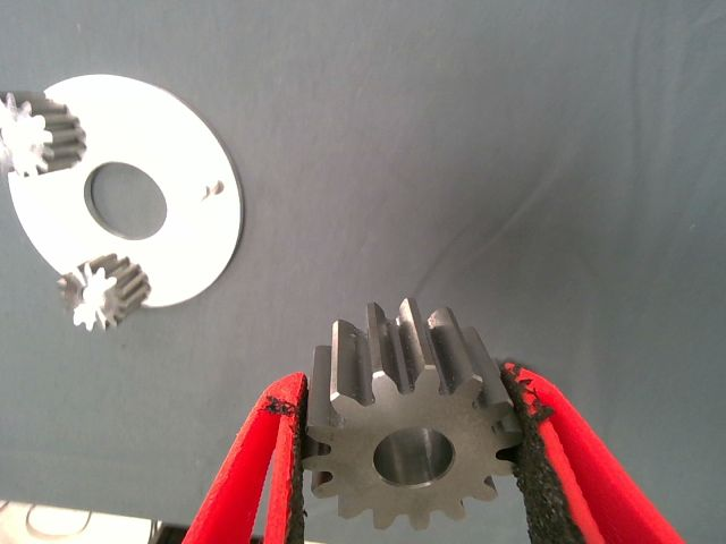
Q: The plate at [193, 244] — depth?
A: approx. 27 cm
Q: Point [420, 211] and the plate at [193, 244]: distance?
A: approx. 14 cm
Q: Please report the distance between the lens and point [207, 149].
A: approx. 25 cm
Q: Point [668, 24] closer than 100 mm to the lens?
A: nope
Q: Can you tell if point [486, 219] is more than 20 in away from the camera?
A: nope
